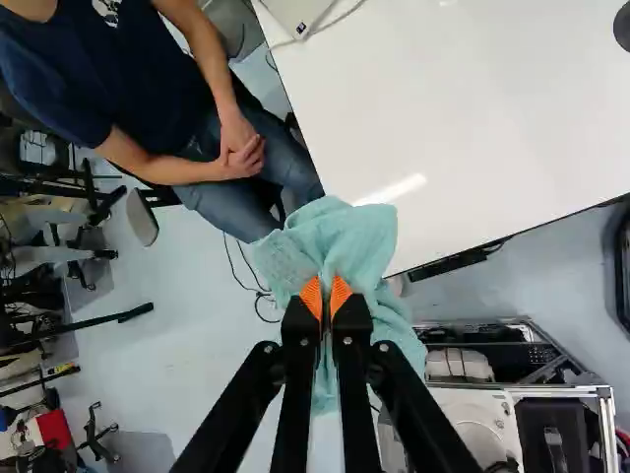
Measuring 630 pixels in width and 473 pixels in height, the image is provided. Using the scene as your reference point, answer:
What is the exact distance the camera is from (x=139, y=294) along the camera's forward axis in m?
2.105

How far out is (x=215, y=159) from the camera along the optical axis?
30.64 inches

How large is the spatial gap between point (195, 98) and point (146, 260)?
1.886 m

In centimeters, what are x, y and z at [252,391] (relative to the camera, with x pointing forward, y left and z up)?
(10.3, 3.2, -6.4)

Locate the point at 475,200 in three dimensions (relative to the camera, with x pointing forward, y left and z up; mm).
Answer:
(360, -232, 69)

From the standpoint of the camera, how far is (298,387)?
103 mm

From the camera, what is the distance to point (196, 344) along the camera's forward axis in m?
1.797

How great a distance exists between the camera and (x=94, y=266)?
2.446m

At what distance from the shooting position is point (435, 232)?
1.258 feet

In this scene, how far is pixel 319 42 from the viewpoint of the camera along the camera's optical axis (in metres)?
0.466

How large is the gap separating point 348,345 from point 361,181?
358mm

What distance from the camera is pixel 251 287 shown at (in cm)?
156.2

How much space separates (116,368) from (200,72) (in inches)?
114.29

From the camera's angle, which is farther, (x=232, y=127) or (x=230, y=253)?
(x=230, y=253)

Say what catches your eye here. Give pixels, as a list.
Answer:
- bunched towel [345,236]

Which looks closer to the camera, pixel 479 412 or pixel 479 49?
pixel 479 49

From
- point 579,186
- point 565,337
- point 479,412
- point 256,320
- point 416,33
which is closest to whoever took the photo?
point 579,186

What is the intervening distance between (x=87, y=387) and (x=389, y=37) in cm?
408.2
